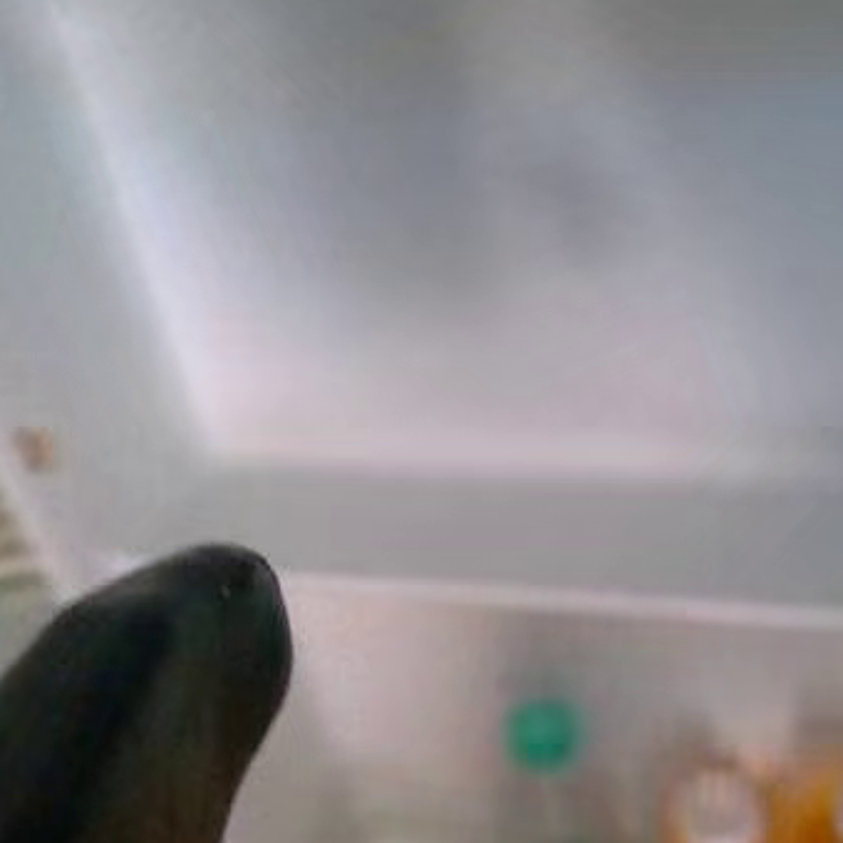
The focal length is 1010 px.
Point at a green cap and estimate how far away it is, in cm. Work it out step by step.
Position in the image: (541, 730)
Edge pixels: (542, 700), (542, 772)
Span in pixels = 772 - 700 = 72 px
Actual span ≈ 3.2 cm
Distance = focal length × actual span / span in pixels = 1010 × 3.2 / 72 = 44.9 cm
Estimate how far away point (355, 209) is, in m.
0.318
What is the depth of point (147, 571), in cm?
8.5
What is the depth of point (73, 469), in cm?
32.6
